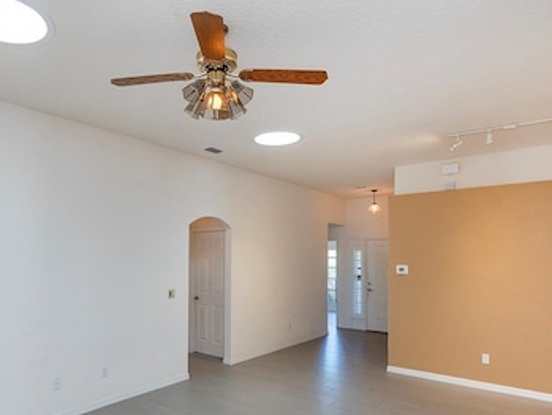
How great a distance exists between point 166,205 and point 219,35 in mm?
3282

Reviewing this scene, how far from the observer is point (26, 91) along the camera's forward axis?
10.3ft

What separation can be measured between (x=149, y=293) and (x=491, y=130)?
13.9ft

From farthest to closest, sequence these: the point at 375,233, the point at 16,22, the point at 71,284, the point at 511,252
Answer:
1. the point at 375,233
2. the point at 511,252
3. the point at 71,284
4. the point at 16,22

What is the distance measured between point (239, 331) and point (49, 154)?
3.97 metres

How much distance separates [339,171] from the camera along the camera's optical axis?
6836mm

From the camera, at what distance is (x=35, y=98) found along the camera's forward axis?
3.30 metres

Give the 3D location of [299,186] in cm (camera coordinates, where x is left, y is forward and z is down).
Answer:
(-35, 803, -38)

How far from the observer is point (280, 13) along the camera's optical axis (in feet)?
7.84

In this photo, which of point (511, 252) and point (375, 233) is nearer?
point (511, 252)

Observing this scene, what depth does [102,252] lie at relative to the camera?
13.3 feet

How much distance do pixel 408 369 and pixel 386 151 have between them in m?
3.15

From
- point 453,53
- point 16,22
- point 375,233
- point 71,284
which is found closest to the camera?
point 16,22

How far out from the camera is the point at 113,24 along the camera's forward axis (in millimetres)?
2323

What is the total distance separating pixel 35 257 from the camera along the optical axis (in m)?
3.41

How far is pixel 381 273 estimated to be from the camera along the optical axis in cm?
954

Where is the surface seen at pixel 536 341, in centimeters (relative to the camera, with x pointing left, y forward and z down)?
(-304, 543, 166)

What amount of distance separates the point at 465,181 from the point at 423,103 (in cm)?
261

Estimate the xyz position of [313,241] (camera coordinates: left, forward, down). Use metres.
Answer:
(-0.67, 8.43, 0.74)

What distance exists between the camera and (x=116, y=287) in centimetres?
419

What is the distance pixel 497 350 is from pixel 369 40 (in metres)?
4.59

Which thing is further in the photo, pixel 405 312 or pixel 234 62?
pixel 405 312

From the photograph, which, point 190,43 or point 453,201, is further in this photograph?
point 453,201
